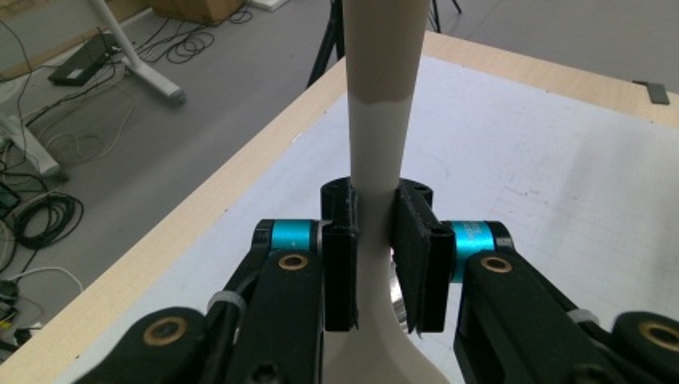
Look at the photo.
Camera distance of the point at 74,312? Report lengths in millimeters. It's about 365 mm away.
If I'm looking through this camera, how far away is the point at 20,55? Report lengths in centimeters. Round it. The point at 20,55 sits about 138 cm away.
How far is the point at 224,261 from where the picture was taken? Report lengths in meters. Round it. The depth is 0.38 m.
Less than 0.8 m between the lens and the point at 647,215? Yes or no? Yes.
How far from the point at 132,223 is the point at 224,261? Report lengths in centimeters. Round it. Looks like 104 cm.
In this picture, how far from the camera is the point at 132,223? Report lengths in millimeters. 1222 mm from the camera.
